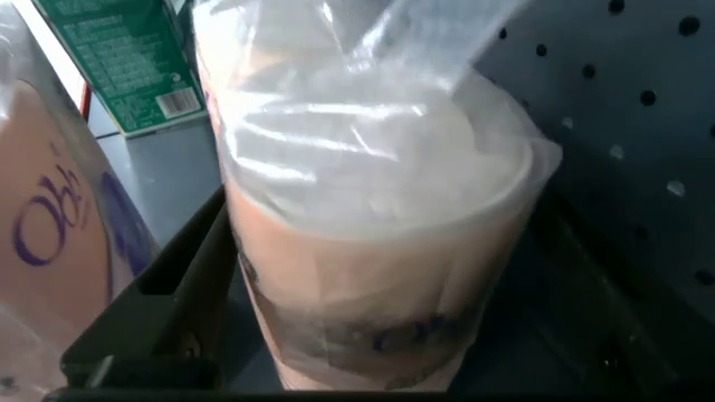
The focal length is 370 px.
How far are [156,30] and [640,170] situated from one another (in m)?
0.42

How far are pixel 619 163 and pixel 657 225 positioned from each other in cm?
3.0

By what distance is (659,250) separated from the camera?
15.3 centimetres

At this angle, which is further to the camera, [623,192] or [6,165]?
[623,192]

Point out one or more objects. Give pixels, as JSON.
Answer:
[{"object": "pink pack", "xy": [369, 223]}]

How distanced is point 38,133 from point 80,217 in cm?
3.2

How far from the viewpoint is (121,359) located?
6.4 centimetres

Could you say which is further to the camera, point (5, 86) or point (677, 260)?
point (677, 260)

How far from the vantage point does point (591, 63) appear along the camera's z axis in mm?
155

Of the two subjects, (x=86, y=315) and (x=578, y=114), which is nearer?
(x=86, y=315)

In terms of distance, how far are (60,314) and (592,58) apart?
0.22m

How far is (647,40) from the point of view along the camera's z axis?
0.437 feet

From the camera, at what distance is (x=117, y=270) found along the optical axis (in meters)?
0.15

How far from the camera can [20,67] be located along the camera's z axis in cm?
13.1

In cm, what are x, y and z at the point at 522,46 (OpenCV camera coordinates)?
(8.5, -7.9, 18.5)

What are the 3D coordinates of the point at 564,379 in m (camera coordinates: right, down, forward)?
(0.125, 0.107, 0.215)

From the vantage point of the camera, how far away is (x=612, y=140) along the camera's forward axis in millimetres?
157

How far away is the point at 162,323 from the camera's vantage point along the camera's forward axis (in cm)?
7.3
